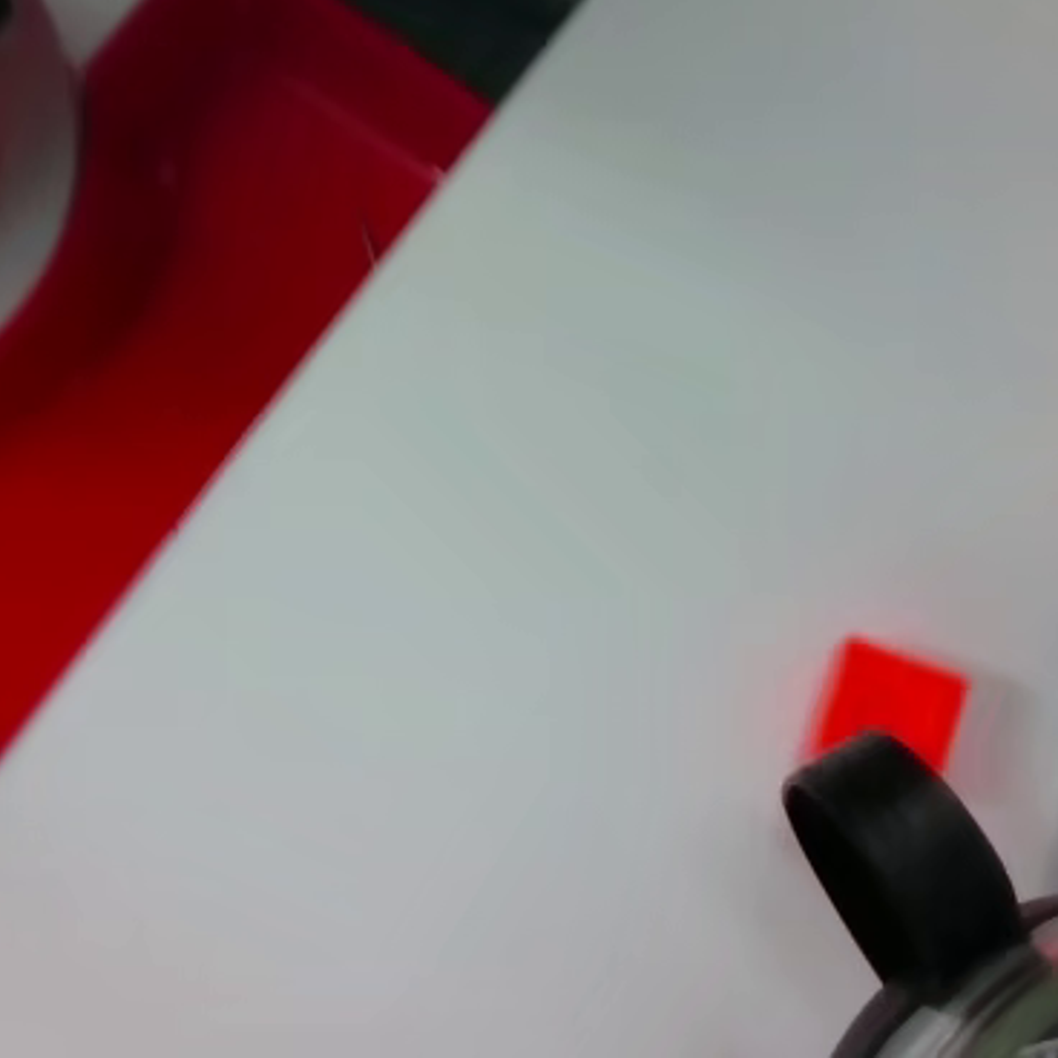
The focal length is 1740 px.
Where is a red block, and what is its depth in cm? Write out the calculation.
Pixel: (886, 697)
Opposite edges: (819, 693), (954, 733)
Size in pixels = sqrt((954 - 819)**2 + (733 - 693)**2) = 141 px
Physical size ~ 1.7 cm
Depth = focal length * physical size / size in pixels = 1740 * 1.7 / 141 = 21.0 cm
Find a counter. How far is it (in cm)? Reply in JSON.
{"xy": [651, 401], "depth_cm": 24.1}
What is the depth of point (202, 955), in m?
0.224
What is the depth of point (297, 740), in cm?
23.0
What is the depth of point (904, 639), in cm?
23.1
